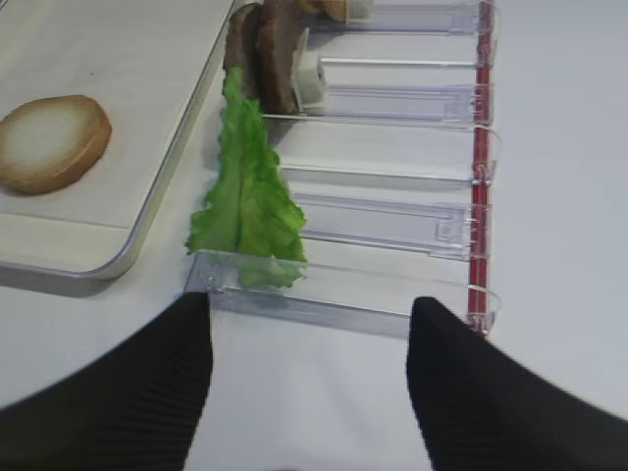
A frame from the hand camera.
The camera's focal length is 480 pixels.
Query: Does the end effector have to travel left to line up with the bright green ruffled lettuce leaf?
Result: Yes
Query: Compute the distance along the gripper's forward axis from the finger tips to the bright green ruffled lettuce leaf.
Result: Close to 15.6cm.
